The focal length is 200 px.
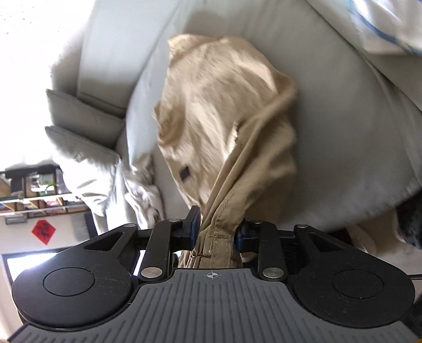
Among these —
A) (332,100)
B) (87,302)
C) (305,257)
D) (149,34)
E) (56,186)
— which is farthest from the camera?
(56,186)

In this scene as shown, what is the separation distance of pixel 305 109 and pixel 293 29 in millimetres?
114

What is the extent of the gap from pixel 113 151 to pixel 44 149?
0.92 m

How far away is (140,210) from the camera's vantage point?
556 mm

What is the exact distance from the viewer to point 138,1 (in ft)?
1.34

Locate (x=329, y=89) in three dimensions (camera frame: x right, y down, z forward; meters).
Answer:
(0.126, -0.086, 0.180)

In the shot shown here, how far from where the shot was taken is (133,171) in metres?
0.57

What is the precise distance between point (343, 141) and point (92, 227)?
119.26 inches

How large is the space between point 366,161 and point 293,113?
102mm

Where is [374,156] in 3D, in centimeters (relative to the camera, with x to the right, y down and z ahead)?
(15.7, -1.5, 15.1)

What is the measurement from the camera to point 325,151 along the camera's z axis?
0.635 ft

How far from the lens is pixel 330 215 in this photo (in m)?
0.19

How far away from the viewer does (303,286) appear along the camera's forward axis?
1.92 inches

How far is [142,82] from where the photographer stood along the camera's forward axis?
0.65 meters

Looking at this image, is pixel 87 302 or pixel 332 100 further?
pixel 332 100

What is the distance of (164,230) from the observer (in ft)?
0.28

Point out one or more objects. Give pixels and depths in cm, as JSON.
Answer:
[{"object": "red diamond-shaped wall decoration", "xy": [43, 231], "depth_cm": 209.8}, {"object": "pale grey upholstered sofa", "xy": [334, 108], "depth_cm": 17.8}]

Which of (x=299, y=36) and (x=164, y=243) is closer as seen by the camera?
(x=164, y=243)
